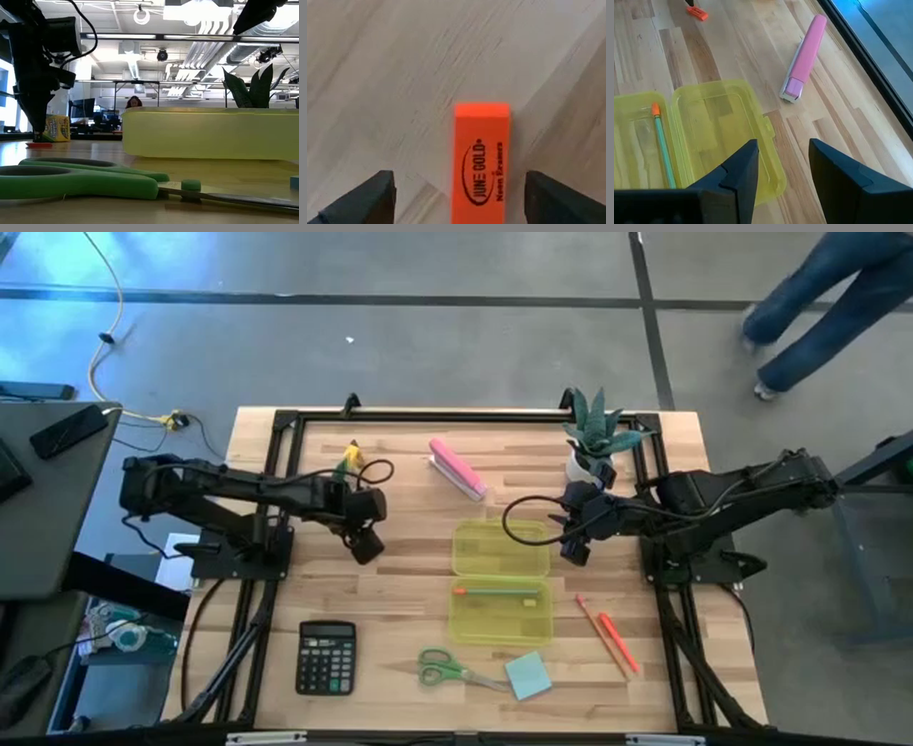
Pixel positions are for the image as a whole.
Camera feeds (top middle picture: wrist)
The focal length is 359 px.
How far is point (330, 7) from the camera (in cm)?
13.0
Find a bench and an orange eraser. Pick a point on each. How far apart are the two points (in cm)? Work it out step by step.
Bench: pixel (354, 56), depth ≈ 13.2 cm
Orange eraser: pixel (481, 181), depth ≈ 12.6 cm
Difference across the image ≈ 6.4 cm
Depth difference = 13.2 − 12.6 = 0.6 cm
Distance = √(difference across the image² + depth difference²) = √(6.4² + 0.6²) = 6.4 cm
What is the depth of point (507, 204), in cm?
13.8
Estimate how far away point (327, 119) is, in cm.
13.6
